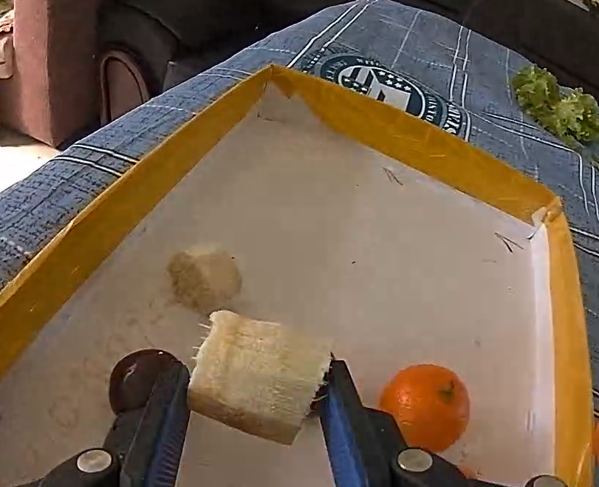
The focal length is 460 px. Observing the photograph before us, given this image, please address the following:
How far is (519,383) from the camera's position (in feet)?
0.692

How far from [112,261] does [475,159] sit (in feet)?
0.782

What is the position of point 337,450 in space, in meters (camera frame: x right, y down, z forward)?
(0.009, 0.045, 0.091)

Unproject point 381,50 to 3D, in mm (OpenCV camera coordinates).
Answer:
(96, -216, 475)

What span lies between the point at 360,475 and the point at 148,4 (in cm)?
131.6

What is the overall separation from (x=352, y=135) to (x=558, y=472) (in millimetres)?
244

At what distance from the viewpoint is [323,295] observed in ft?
0.716

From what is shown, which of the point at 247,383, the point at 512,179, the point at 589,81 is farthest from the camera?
the point at 589,81

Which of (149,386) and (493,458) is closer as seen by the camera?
(149,386)

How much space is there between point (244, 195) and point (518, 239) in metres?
0.195

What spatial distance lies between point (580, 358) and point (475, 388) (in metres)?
0.056

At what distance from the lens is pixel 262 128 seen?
0.295 m

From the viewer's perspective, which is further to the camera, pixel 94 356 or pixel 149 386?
pixel 94 356

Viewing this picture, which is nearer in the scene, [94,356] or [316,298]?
[94,356]

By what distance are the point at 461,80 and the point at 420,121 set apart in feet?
0.788

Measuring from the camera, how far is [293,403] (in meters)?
0.101

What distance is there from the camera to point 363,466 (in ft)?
0.250

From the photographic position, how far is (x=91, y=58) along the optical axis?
3.978 feet

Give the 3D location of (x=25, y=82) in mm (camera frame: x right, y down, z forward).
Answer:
(-836, -511, 1159)

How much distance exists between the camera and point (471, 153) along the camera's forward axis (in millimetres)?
293

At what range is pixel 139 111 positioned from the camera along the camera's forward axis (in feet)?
0.959

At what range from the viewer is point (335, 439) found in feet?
0.311

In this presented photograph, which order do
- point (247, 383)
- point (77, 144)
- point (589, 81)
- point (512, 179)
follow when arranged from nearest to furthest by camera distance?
point (247, 383), point (77, 144), point (512, 179), point (589, 81)
